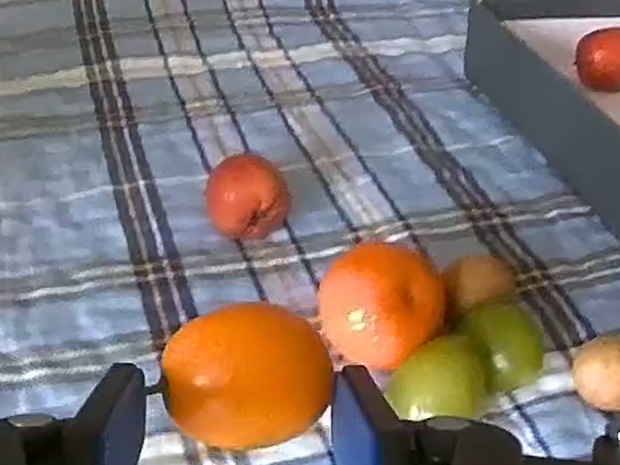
[INFO] the orange near (250, 369) width (real): 1.2 inches
[INFO] the red fruit near (244, 192) width (real): 1.2 inches
[INFO] the red fruit near (244, 192) distance from lens: 11.2 inches
[INFO] the orange near (250, 369) camera depth: 5.7 inches
